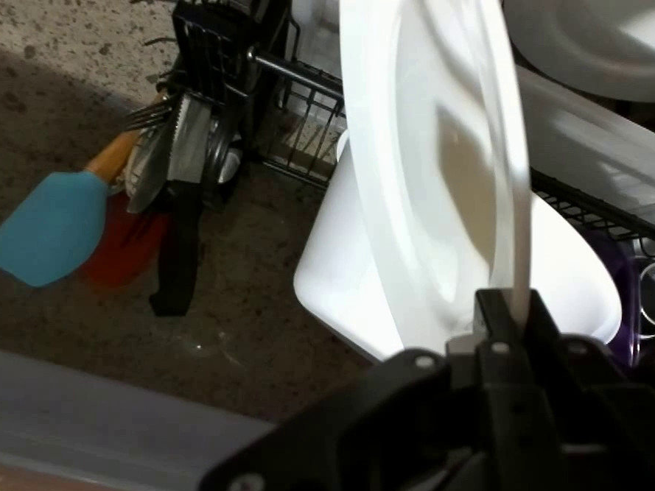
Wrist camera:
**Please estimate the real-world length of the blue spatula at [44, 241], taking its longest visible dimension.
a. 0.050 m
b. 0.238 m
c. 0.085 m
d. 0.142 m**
d

